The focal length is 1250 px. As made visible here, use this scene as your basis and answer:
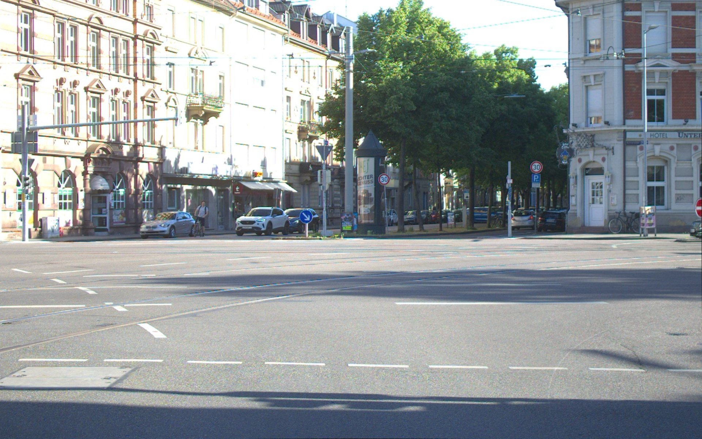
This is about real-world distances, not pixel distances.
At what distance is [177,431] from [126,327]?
5.90 metres

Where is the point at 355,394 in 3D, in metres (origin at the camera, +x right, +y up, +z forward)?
(0.05, -1.35, 9.50)

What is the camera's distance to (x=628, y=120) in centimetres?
5750

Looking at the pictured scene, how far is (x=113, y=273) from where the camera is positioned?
2389cm

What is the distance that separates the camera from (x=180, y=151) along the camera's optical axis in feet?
254

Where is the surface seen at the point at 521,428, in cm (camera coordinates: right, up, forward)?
(114, -140, 824)

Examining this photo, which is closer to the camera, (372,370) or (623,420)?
(623,420)

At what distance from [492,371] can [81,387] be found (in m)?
3.52

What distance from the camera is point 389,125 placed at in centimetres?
7094

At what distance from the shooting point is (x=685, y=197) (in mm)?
57541

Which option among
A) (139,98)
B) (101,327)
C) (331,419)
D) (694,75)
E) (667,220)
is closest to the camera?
(331,419)

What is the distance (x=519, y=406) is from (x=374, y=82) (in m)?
59.3

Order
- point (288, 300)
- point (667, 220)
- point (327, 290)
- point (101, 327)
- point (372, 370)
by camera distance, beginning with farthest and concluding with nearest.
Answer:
point (667, 220)
point (327, 290)
point (288, 300)
point (101, 327)
point (372, 370)

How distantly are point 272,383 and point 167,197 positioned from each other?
6721 cm

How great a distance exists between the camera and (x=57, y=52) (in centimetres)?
6350

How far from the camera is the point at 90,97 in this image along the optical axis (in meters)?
67.2

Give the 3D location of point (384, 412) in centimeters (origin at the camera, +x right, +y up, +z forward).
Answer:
(25, -136, 869)

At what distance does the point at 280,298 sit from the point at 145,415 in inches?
361

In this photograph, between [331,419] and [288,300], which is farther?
[288,300]

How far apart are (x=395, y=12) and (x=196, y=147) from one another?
1806cm

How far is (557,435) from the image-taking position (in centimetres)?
802

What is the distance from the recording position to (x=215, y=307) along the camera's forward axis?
1622cm
